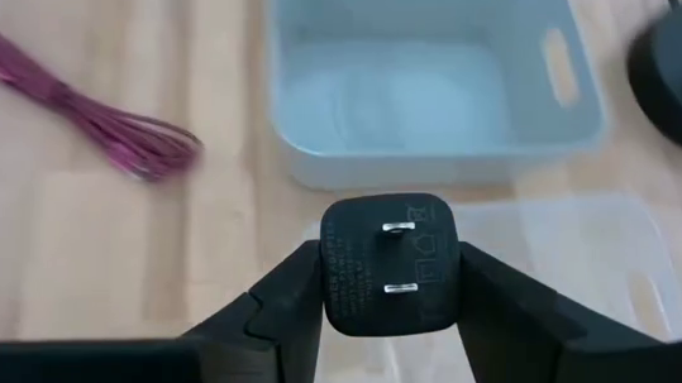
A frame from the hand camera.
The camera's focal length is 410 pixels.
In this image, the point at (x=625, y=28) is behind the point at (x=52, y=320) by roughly thirteen centimetres.
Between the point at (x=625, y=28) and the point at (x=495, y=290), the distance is forty-one centimetres.
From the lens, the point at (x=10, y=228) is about twenty-five centimetres away.
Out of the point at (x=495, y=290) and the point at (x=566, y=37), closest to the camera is the point at (x=495, y=290).
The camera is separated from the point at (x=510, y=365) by seven centimetres.
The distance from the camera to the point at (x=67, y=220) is twenty-six centimetres.
